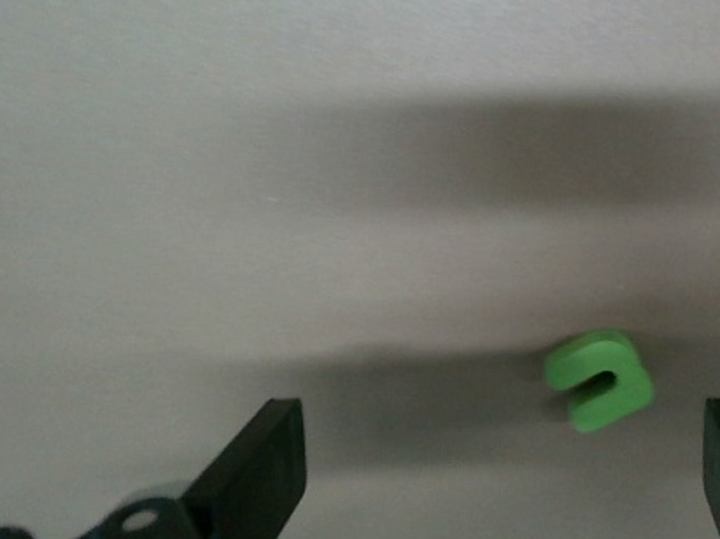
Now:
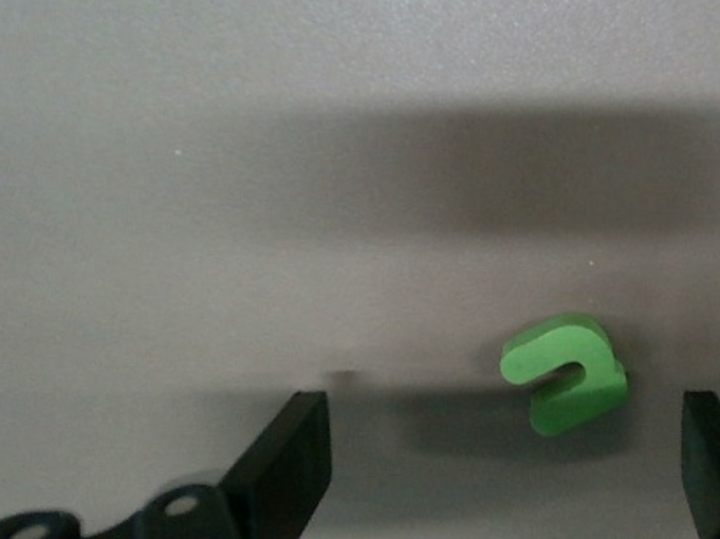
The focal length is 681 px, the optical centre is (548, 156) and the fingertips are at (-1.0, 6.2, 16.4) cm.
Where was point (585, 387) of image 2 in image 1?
[617, 392]
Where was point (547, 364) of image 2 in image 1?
[585, 373]
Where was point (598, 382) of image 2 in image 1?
[627, 388]
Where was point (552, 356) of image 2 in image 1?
[589, 366]
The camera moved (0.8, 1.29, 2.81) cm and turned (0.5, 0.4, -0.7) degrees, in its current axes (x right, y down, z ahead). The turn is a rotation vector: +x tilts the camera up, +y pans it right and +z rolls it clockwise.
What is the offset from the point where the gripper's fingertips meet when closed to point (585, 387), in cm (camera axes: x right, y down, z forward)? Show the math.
Same point in image 1: (617, 392)
Lens distortion: small
Corrected for the turn = (617, 392) rotated by (-0.5, -0.4, 0.7) degrees = (609, 399)
Parallax in x = 609 − 585 = 24 px
Pixels from centre = 609 − 548 = 61 px
Depth = (focal length × move right − pixels from centre × move ahead) ÷ parallax = (681 × 0.8 − 61 × 2.81) ÷ 24 = (544.8 − 171.41) ÷ 24 = 373.39 ÷ 24 = 15.6 cm
Right of the camera = (x − centre x) × depth ÷ focal length = (585 − 548) × 15.6 ÷ 681 = 0.8 cm
Down from the camera = (y − centre y) × depth ÷ focal length = (387 − 156) × 15.6 ÷ 681 = 5.3 cm
From the fingertips = (right, down, depth) − fingertips = (0.8, 5.3, 15.6) − (-1.0, 6.2, 16.4) = (1.8, -0.9, -0.8) cm
Would the fingertips close on that exact spot? yes
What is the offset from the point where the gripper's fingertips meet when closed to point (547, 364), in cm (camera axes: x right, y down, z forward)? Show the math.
Same point in image 1: (585, 373)
Lens distortion: small
Corrected for the turn = (585, 373) rotated by (-0.5, -0.4, 0.7) degrees = (578, 380)
Parallax in x = 578 − 547 = 31 px
Pixels from centre = 578 − 548 = 30 px
Depth = (focal length × move right − pixels from centre × move ahead) ÷ parallax = (681 × 0.8 − 30 × 2.81) ÷ 31 = (544.8 − 84.3) ÷ 31 = 460.5 ÷ 31 = 14.9 cm
Right of the camera = (x − centre x) × depth ÷ focal length = (547 − 548) × 14.9 ÷ 681 = 0.0 cm
Down from the camera = (y − centre y) × depth ÷ focal length = (364 − 156) × 14.9 ÷ 681 = 4.6 cm
From the fingertips = (right, down, depth) − fingertips = (0.0, 4.6, 14.9) − (-1.0, 6.2, 16.4) = (1.0, -1.6, -1.5) cm
Would the fingertips close on that exact spot? maybe
